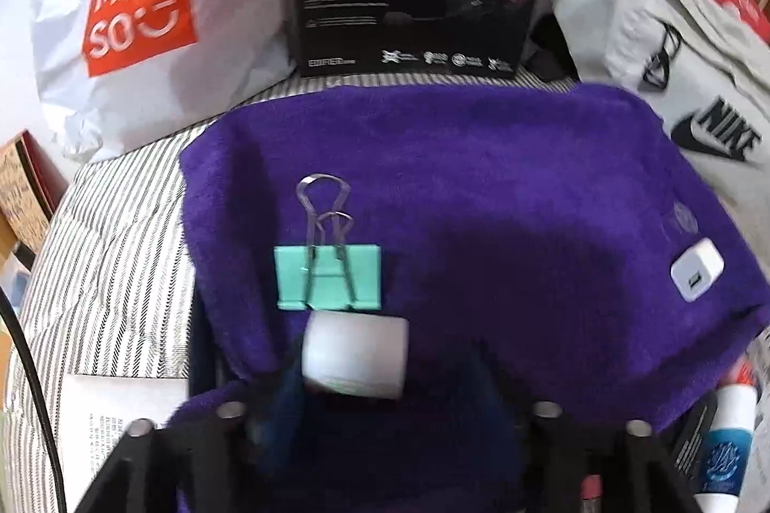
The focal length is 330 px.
Prompt: The white roll width in millimeters?
Response: 34 mm.

Prompt: Length of the straight line joining the purple towel near (501, 210) and the white roll near (355, 354) in millimeters?
Response: 116 mm.

Prompt: Report the depth value at the green clip. I need it in millimeters.
Response: 129 mm.

